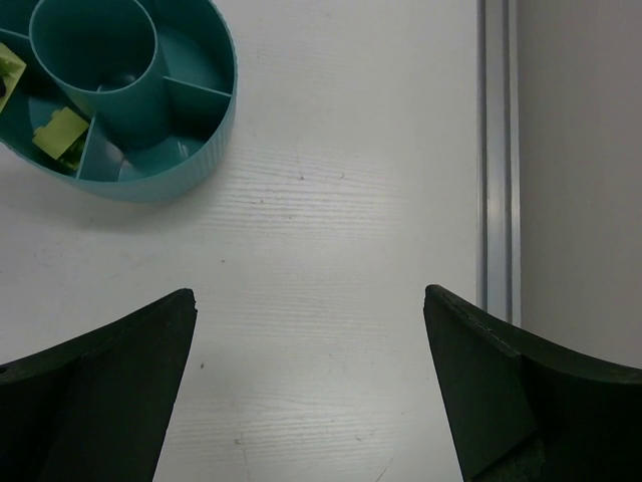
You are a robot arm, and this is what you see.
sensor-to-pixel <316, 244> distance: 349 millimetres.
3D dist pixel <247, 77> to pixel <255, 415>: 287 millimetres.
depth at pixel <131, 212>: 314 millimetres.
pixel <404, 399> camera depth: 357 millimetres.
